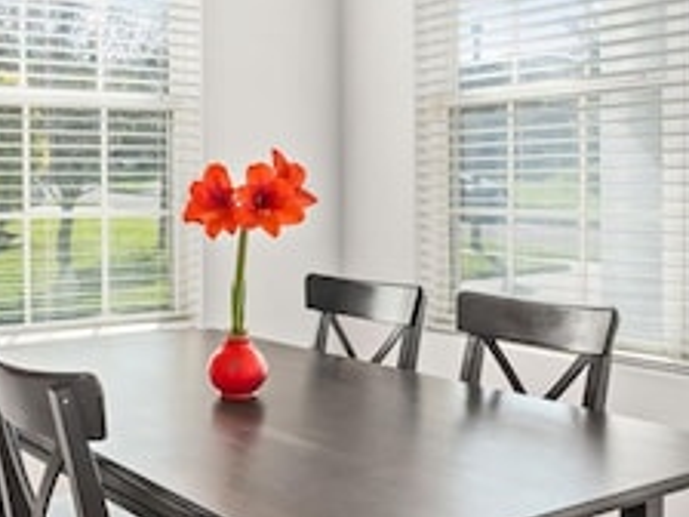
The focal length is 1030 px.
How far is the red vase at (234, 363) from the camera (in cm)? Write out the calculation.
Edge pixels: (237, 334), (237, 401)
Physical span ≈ 13.3 cm
Apparent span = 401 − 334 = 67 px
Depth = focal length × physical span ÷ apparent span = 1030 × 13.3 ÷ 67 = 204.5 cm
